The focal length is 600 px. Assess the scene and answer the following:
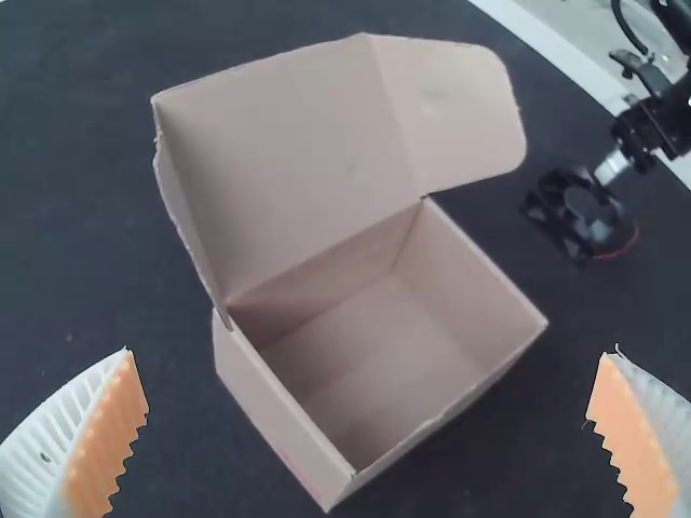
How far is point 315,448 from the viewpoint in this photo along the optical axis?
304mm

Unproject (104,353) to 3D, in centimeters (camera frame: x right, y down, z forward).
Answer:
(-19.5, 6.1, 38.9)

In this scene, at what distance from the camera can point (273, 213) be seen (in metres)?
0.349

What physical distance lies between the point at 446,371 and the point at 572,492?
0.464 feet

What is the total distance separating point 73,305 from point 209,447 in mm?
154

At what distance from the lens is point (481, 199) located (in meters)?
0.571

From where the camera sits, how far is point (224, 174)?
0.326 metres

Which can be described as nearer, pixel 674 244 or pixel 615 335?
pixel 615 335

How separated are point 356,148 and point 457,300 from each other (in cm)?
13.9

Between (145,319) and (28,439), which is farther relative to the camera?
(145,319)

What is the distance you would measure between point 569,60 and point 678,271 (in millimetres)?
387

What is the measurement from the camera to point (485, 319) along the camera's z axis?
42.4 cm

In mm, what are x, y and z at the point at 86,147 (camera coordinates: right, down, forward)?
(-274, -118, 500)

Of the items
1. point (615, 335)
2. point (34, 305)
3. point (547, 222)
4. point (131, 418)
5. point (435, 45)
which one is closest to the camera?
point (131, 418)

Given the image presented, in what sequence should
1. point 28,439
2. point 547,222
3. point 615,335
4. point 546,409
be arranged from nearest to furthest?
point 28,439
point 546,409
point 615,335
point 547,222

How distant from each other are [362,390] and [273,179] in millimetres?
166

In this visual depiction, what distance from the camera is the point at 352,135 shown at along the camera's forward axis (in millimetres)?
375

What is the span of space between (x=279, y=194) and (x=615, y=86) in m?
0.662

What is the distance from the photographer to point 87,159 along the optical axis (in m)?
0.491

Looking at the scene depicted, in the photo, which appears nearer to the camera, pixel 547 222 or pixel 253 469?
pixel 253 469

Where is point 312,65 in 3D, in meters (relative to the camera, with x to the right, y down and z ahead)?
(-0.037, -0.127, 0.351)

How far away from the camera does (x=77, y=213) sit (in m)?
0.454

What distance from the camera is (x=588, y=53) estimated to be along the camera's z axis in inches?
32.39
